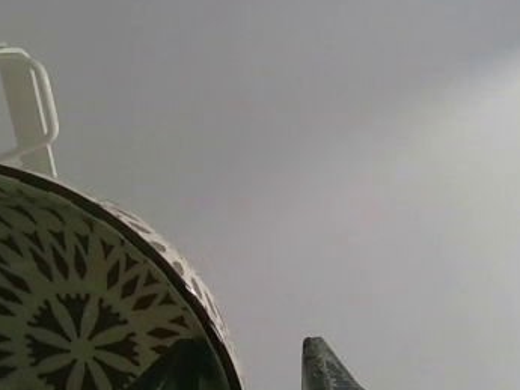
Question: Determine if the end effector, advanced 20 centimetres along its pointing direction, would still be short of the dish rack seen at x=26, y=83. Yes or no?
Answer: no

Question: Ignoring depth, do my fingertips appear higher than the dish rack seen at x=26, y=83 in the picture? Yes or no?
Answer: no

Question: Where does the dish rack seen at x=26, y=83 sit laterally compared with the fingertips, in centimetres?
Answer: left by 8.4 centimetres

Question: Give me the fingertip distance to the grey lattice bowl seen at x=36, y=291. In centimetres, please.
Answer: 6.4 centimetres

